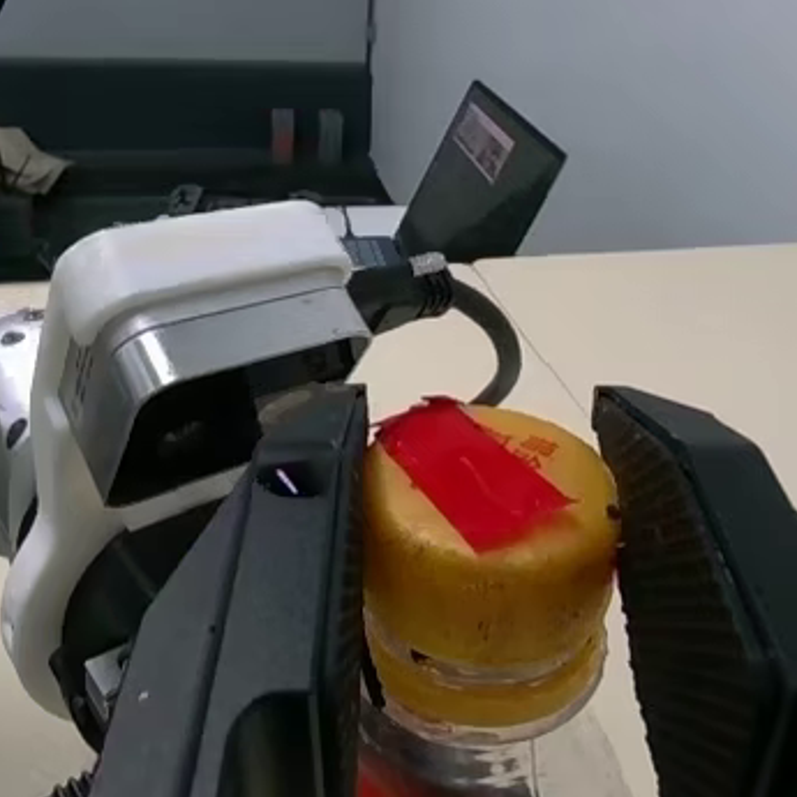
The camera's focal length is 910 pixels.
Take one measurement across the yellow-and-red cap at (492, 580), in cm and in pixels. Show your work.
True span ≈ 3.2 cm
Endpoints: (492, 410), (492, 726)
Apparent span = 726 - 410 = 316 px
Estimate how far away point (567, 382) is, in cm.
57.5
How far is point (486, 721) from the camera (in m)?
0.09
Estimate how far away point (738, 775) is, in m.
0.06
